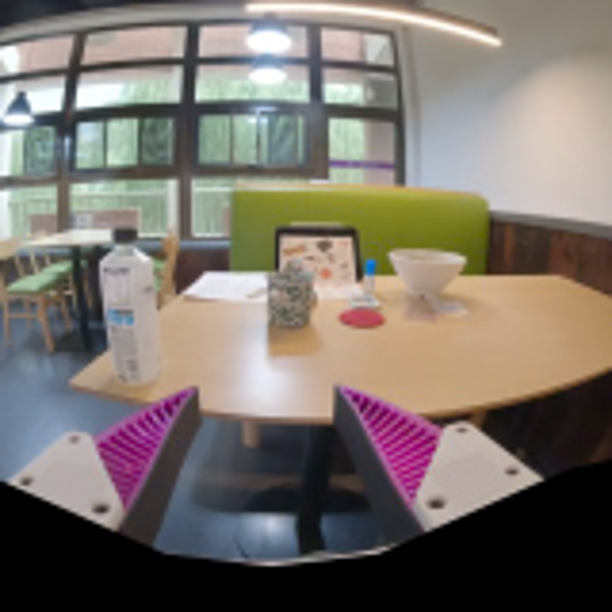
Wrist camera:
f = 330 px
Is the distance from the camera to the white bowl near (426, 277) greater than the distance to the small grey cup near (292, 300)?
Yes.

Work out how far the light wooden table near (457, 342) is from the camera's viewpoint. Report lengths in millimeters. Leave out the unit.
528

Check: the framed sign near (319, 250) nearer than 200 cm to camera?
Yes.

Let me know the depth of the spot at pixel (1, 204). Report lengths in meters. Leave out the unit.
2.362

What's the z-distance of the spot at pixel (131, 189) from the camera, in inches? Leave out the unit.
115.4

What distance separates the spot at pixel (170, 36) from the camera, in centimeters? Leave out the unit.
243.1

